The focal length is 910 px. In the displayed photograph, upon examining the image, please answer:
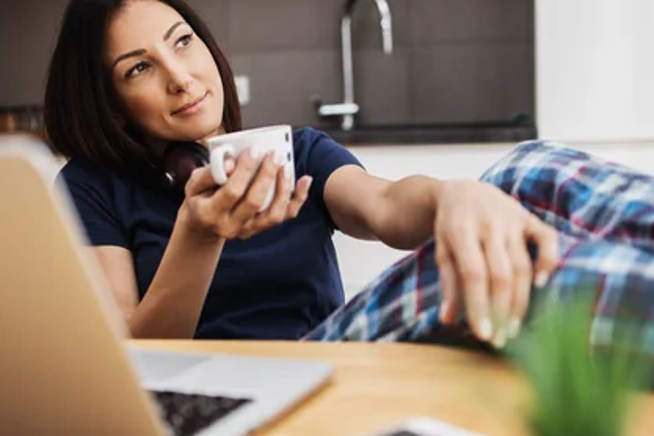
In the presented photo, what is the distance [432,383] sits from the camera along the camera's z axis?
0.70 metres

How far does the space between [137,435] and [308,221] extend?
3.11 feet

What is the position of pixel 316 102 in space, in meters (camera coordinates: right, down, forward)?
(-0.04, -0.39, 3.11)

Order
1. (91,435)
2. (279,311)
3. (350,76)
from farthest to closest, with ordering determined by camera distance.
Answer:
(350,76)
(279,311)
(91,435)

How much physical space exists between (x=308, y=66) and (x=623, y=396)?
9.55 feet

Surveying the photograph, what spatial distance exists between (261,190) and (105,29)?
0.59 metres

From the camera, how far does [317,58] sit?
3108 millimetres

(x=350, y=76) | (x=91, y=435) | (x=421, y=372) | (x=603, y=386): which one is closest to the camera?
(x=603, y=386)

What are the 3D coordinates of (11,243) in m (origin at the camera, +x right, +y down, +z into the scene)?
(-0.15, 0.01, 0.43)

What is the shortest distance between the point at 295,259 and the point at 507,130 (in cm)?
121

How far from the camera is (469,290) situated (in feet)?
2.31

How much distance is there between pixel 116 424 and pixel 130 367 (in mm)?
56

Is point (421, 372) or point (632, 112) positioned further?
point (632, 112)

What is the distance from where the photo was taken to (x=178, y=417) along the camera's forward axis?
0.63 metres

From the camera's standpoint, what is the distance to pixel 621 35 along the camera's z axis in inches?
94.0

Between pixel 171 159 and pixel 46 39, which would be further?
pixel 46 39

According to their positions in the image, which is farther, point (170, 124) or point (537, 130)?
point (537, 130)

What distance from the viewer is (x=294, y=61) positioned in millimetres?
3127

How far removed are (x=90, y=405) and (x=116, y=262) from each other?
0.90 m

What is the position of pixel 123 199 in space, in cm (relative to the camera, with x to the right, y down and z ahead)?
(-32, -3, 143)

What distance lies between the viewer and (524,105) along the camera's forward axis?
2974mm

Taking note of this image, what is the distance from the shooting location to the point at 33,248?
0.43 m

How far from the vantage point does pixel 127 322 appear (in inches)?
48.7
